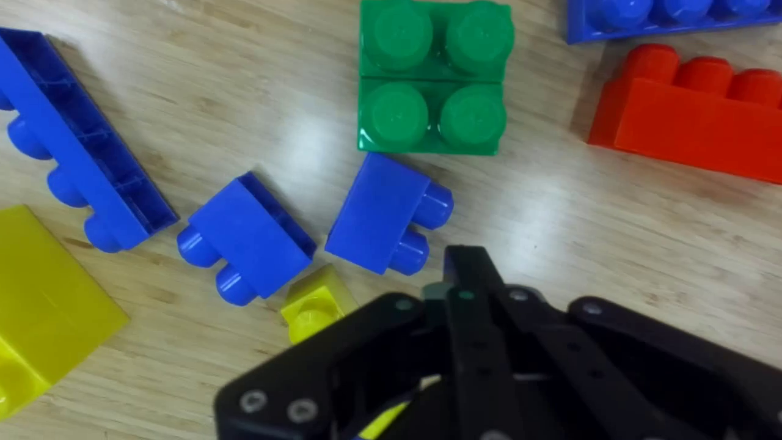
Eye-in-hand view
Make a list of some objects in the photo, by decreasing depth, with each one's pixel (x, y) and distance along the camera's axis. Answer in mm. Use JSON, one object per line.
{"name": "blue toy block", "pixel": [263, 248], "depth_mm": 252}
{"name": "yellow toy block", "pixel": [316, 301], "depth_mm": 250}
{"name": "blue toy block", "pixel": [371, 230], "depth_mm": 247}
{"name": "red toy block", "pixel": [697, 113], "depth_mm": 242}
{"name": "yellow toy block", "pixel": [53, 314], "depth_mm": 242}
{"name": "blue toy block", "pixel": [57, 119], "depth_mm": 229}
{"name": "green toy block", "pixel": [399, 116], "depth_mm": 173}
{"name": "green toy block", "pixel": [472, 41], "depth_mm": 167}

